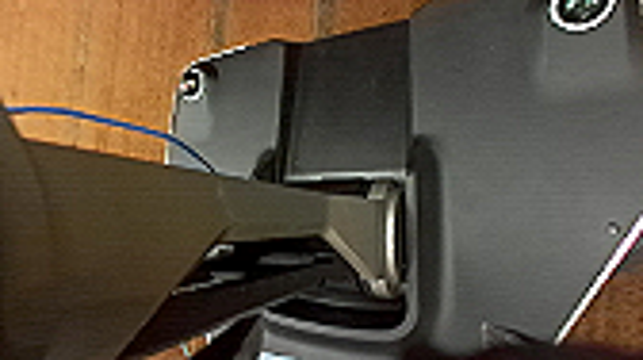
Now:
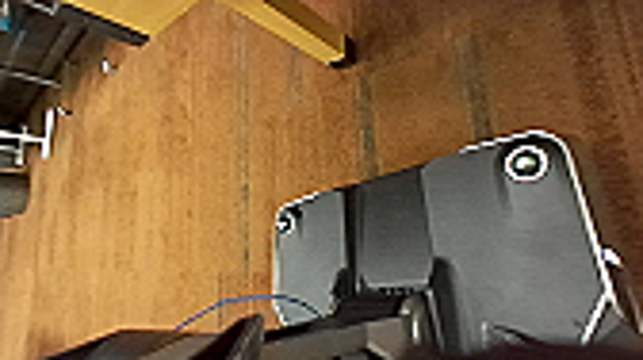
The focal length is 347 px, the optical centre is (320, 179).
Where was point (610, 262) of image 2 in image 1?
out of view
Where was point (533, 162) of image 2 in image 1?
[596, 1]
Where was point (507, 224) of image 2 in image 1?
[533, 91]
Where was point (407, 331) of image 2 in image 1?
[379, 221]
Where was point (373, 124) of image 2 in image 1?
out of view
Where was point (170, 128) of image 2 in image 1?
out of view
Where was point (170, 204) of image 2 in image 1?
[26, 77]
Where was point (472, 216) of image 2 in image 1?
[482, 79]
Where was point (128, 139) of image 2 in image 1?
out of view
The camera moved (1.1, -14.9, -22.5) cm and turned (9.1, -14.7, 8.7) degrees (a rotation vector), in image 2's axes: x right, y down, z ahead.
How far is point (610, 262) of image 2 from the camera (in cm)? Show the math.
Same point in image 1: out of view, so can't triangulate
Estimated depth ~ 46.7 cm
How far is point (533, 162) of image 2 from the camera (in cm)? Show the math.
Same point in image 1: (596, 1)
Lens distortion: small
With the camera's turn undone = (596, 1) rotated by (-9.1, 14.7, -8.7) degrees = (709, -24)
Parallax in y = -24 - 162 = -186 px
Pixels from centre = -24 - 179 = -203 px
Depth = (focal length * move down - pixels from centre * move ahead) / parallax = (347 * (-14.9) - (-203) * (-22.5)) / (-186) = (-5170.3 - 4567.5) / (-186) = -9737.8 / (-186) = 52.4 cm
